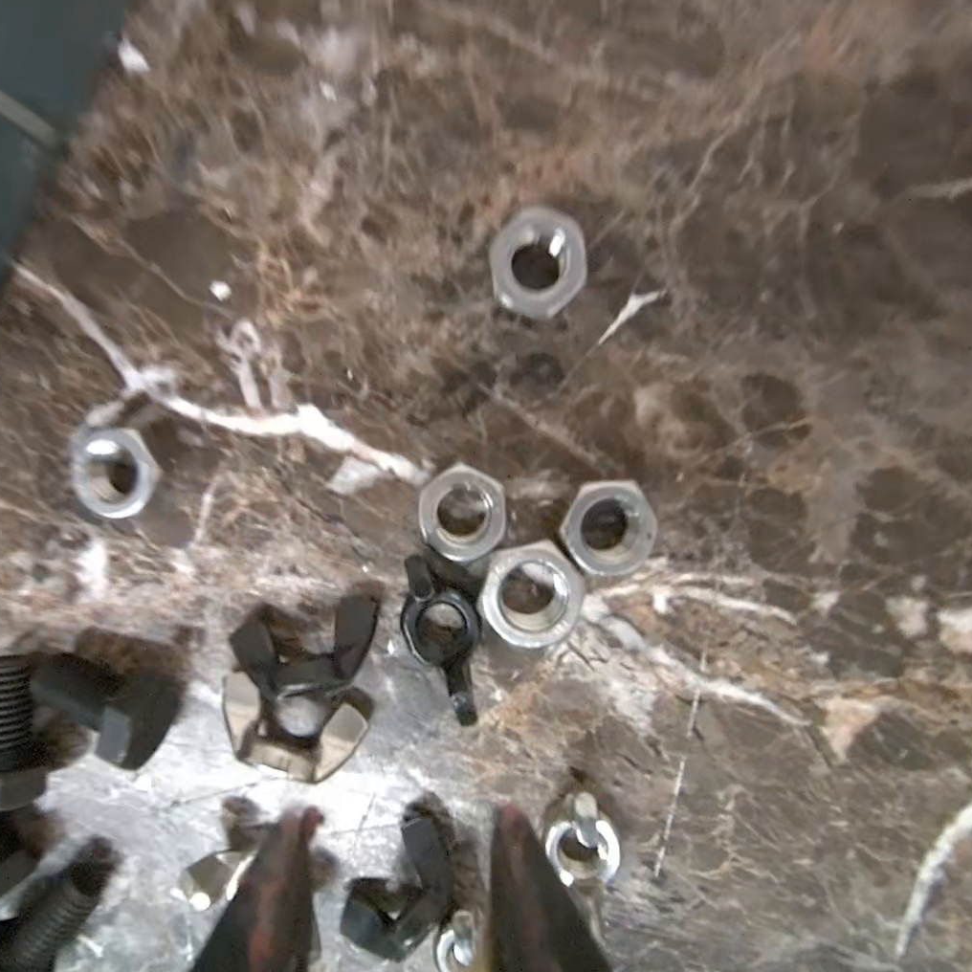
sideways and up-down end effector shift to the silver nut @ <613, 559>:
right 5 cm; up 0 cm
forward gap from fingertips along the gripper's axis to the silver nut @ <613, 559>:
7 cm
